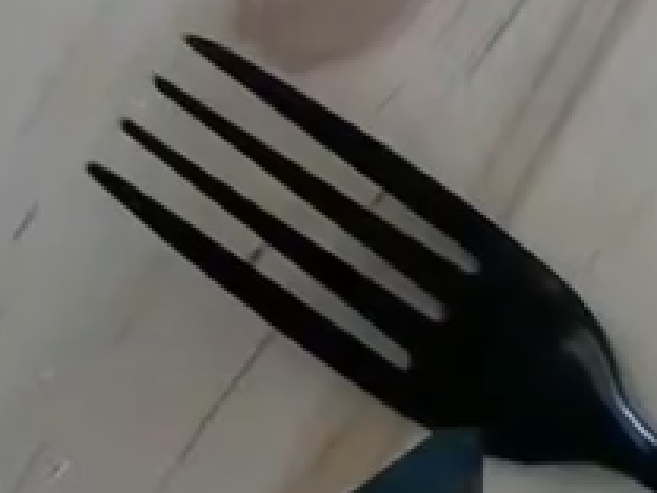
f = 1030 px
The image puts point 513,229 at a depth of 11.6 cm.
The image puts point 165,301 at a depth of 11.6 cm.
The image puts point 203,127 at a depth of 11.5 cm.
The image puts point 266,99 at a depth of 11.5 cm.
